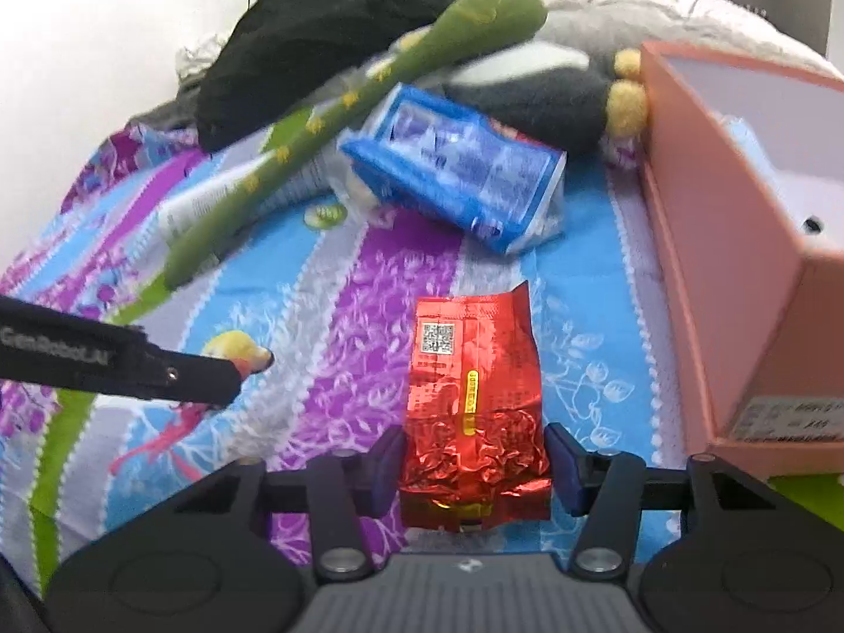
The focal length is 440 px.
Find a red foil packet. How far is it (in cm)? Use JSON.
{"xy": [476, 458], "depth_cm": 13.3}
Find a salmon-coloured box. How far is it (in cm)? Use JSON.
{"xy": [800, 267], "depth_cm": 8.9}
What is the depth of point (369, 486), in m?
0.090
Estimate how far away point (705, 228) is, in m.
0.171
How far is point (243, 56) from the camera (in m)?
0.483
